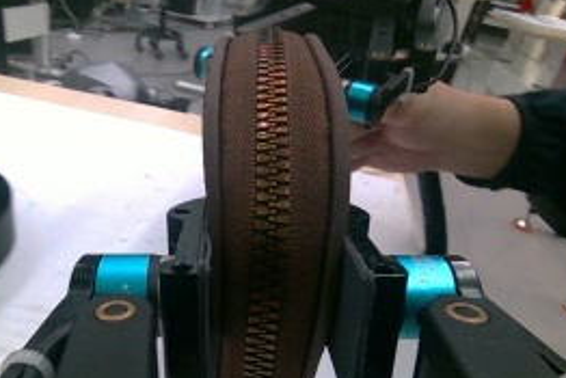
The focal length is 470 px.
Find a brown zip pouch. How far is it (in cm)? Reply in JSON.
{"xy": [275, 100], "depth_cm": 8.3}
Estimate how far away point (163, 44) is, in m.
3.619
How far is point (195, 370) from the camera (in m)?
0.085
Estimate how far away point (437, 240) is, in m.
0.383
